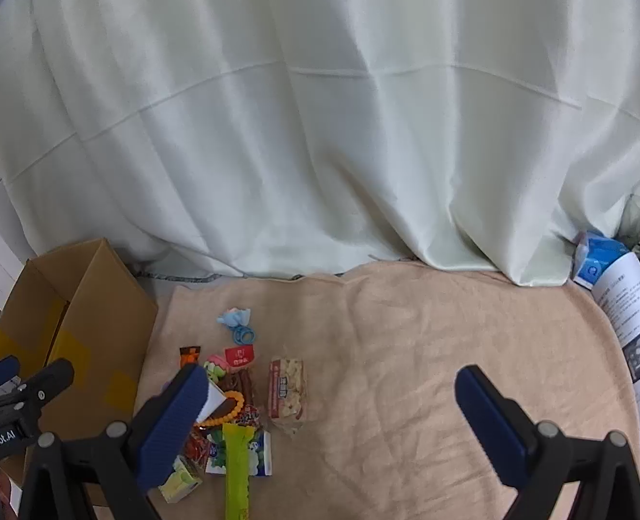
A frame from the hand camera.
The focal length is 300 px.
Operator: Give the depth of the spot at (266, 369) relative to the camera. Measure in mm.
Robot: 364
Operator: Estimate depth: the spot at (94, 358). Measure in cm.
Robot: 28.0
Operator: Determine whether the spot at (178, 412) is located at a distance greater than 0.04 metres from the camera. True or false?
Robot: True
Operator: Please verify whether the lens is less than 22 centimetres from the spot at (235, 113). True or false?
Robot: False
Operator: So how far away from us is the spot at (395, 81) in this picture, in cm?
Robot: 25.4
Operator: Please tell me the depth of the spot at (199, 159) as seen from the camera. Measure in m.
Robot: 0.321
